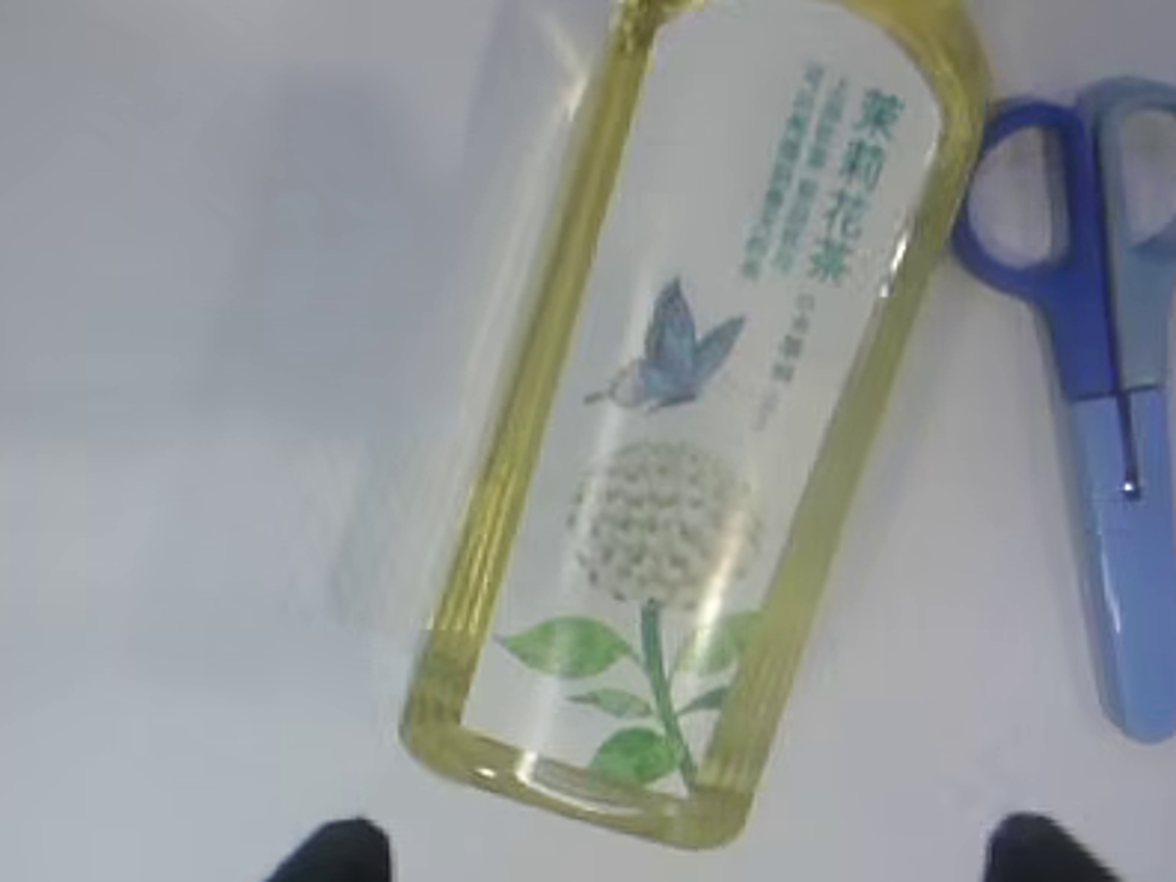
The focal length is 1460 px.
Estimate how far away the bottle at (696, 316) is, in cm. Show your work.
Physical size ≈ 5.6 cm
Edge pixels: (542, 268), (893, 378)
Size in the image = sqrt((893 - 542)^2 + (378 - 268)^2) = 368 px
Distance from the camera = focal length * physical size / size in the image = 1460 * 5.6 / 368 = 22.2 cm
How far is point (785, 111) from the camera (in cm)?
20.8
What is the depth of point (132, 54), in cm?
26.2
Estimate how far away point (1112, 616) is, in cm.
27.7
